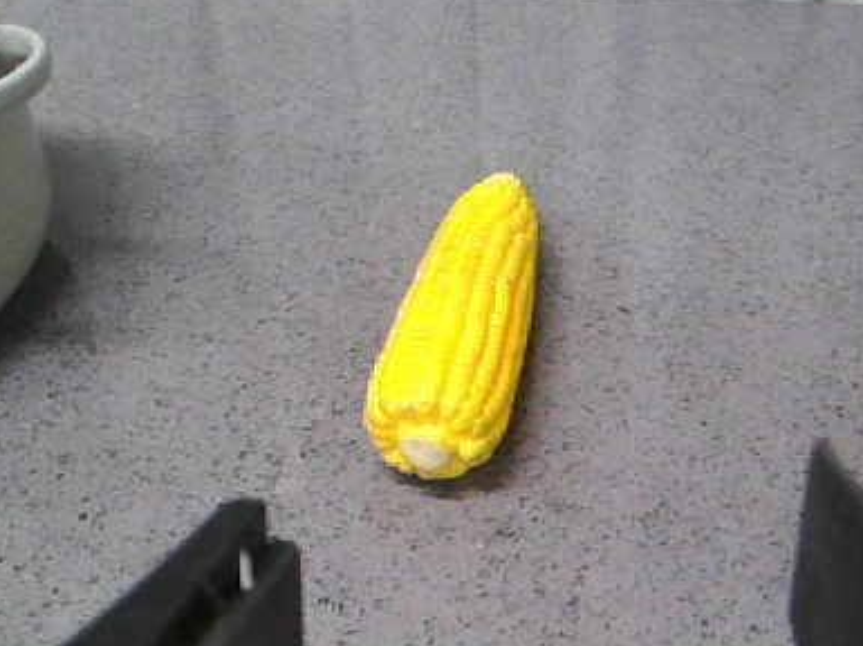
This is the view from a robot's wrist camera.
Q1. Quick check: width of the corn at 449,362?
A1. Looks like 1.9 in.

